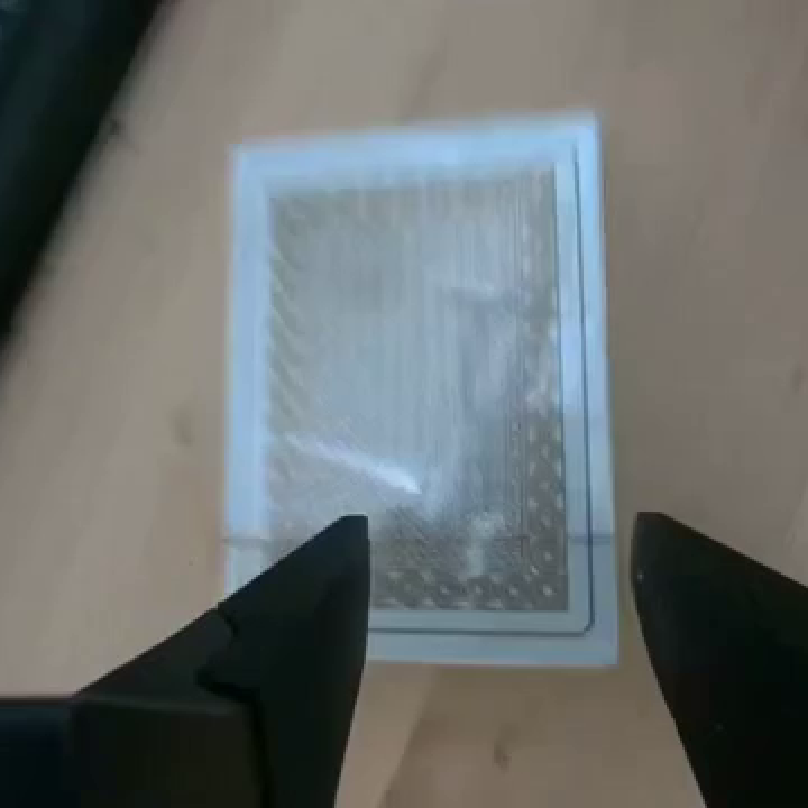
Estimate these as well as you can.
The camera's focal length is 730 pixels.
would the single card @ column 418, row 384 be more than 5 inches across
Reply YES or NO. NO
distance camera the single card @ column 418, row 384 It's roughly 13.3 centimeters from the lens.
